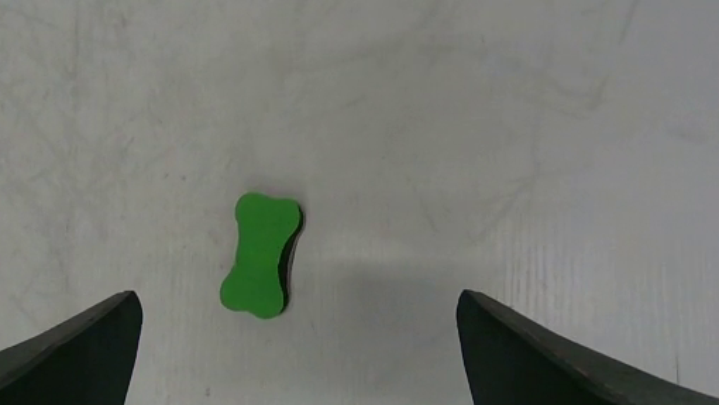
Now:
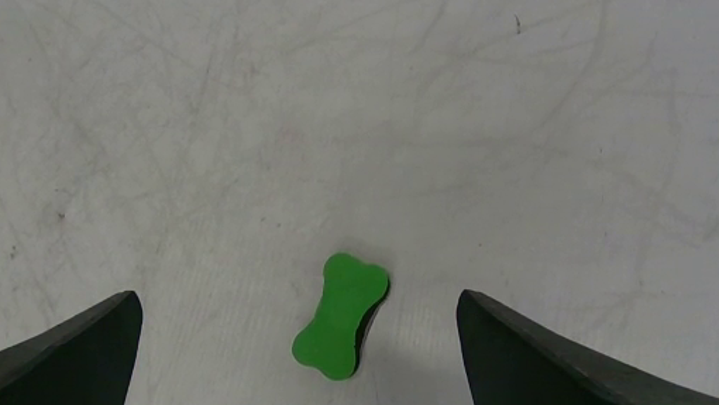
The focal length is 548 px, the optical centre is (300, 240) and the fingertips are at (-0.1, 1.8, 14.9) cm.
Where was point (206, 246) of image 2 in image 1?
[116, 213]
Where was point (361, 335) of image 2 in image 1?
[285, 269]
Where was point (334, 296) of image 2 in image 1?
[251, 237]
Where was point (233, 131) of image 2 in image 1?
[117, 90]
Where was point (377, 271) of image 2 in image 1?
[288, 204]
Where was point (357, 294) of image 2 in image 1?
[273, 230]
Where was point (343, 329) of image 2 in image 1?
[266, 268]
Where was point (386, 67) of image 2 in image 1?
out of view
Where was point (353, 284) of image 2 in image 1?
[267, 221]
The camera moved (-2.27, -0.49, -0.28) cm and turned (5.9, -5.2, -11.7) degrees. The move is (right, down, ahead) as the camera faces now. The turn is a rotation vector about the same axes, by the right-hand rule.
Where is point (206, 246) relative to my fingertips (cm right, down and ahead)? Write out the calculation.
Same point in image 1: (116, 213)
Lens distortion: small
Without the rotation = (116, 213) rotated by (-5.9, 5.2, 11.7) degrees = (173, 238)
Parallax in x = 173 - 206 = -33 px
Pixels from centre = 173 - 300 = -127 px
Depth = (focal length × move right - pixels from centre × move ahead) / parallax = (548 × (-2.27) - (-127) × (-0.28)) / (-33) = (-1243.96 - 35.56) / (-33) = -1279.52 / (-33) = 38.8 cm
Right of the camera = (x - centre x) × depth / focal length = (206 - 300) × 38.8 / 548 = -6.7 cm
Down from the camera = (y - centre y) × depth / focal length = (246 - 240) × 38.8 / 548 = 0.4 cm
Offset = (right, down, depth) - fingertips = (-6.7, 0.4, 38.8) - (-0.1, 1.8, 14.9) = (-6.6, -1.4, 23.9) cm
Would the fingertips close on that exact spot? no
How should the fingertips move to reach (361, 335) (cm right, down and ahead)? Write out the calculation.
Same point in image 1: (285, 269)
Lens distortion: small
Without the rotation = (285, 269) rotated by (-5.9, 5.2, 11.7) degrees = (323, 327)
Parallax in x = 323 - 361 = -38 px
Pixels from centre = 323 - 300 = 23 px
Depth = (focal length × move right - pixels from centre × move ahead) / parallax = (548 × (-2.27) - 23 × (-0.28)) / (-38) = (-1243.96 - (-6.44)) / (-38) = -1237.52 / (-38) = 32.6 cm
Right of the camera = (x - centre x) × depth / focal length = (361 - 300) × 32.6 / 548 = 3.6 cm
Down from the camera = (y - centre y) × depth / focal length = (335 - 240) × 32.6 / 548 = 5.7 cm
Offset = (right, down, depth) - fingertips = (3.6, 5.7, 32.6) - (-0.1, 1.8, 14.9) = (3.7, 3.9, 17.7) cm
Would the fingertips close on that exact spot? no
